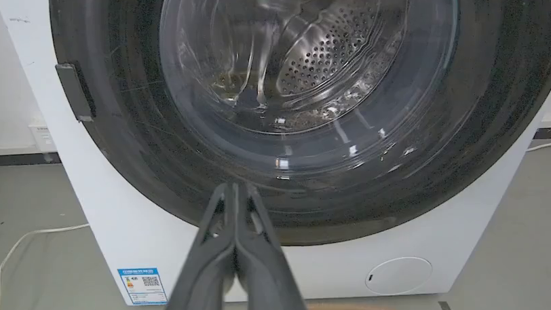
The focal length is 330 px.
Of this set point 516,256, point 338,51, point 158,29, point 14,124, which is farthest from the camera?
point 14,124

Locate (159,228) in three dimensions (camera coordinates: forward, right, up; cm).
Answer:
(47.2, -17.4, -11.1)

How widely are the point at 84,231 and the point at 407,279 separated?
741 mm

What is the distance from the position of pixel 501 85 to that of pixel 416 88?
83mm

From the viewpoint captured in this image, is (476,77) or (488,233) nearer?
(476,77)

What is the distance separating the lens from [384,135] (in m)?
0.429

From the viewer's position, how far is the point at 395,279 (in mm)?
589

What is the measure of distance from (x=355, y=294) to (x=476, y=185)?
0.283 meters

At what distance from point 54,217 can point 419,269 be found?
2.880ft

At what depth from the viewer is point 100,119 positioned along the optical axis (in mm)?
337

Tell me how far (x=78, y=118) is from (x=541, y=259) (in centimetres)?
91.1

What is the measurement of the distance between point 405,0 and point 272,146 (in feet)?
0.735

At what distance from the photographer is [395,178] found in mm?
407

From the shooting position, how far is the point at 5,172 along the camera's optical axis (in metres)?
0.997

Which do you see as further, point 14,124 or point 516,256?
point 14,124

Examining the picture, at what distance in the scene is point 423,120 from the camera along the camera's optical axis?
1.306ft

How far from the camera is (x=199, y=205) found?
1.337ft

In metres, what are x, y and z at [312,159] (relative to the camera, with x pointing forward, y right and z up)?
(0.441, 0.046, -0.008)

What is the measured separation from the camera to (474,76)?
14.09 inches

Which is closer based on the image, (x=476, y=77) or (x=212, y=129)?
(x=476, y=77)

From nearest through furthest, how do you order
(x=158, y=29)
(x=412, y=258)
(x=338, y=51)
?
(x=158, y=29) → (x=338, y=51) → (x=412, y=258)

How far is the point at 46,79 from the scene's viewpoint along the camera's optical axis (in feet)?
1.113

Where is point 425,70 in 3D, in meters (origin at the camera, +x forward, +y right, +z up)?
(0.395, 0.168, 0.095)
